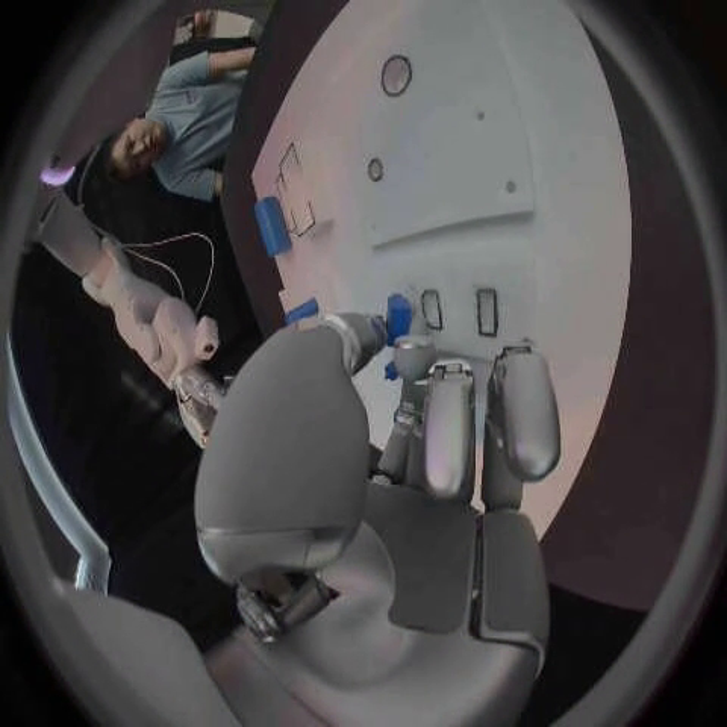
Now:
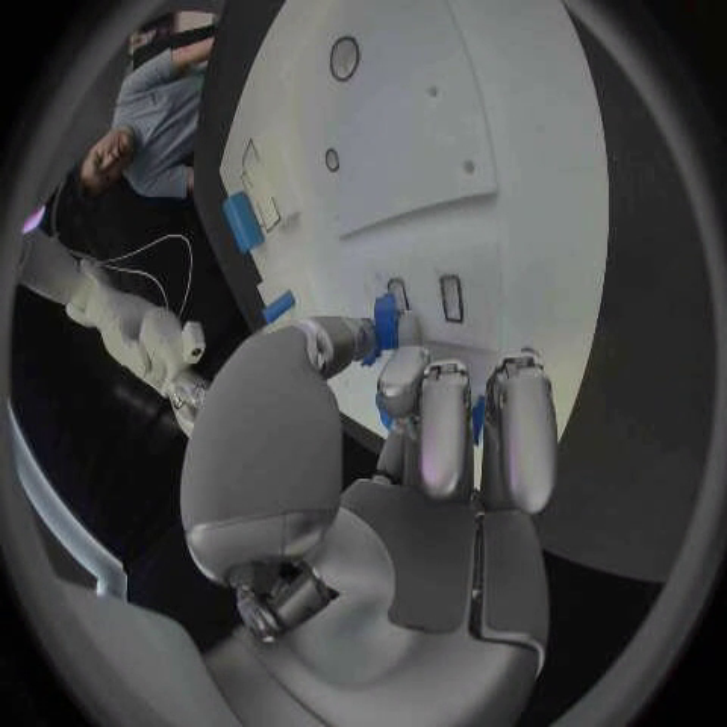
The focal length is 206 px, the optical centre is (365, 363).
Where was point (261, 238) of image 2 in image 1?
[289, 244]
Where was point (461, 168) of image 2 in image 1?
[502, 188]
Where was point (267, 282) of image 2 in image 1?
[290, 289]
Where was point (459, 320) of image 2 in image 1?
[493, 334]
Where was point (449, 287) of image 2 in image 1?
[485, 301]
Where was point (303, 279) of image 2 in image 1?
[330, 288]
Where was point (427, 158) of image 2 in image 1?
[471, 175]
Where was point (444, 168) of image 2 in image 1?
[487, 186]
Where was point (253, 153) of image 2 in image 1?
[293, 157]
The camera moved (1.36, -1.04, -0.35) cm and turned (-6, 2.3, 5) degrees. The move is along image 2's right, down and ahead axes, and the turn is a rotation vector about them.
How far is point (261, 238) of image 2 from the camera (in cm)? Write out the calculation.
Same point in image 1: (289, 244)
Lens distortion: too large to triangulate
Depth by eye ≈ 22.0 cm
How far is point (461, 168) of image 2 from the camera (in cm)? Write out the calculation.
Same point in image 1: (502, 188)
Lens distortion: too large to triangulate
Depth by eye ≈ 6.8 cm
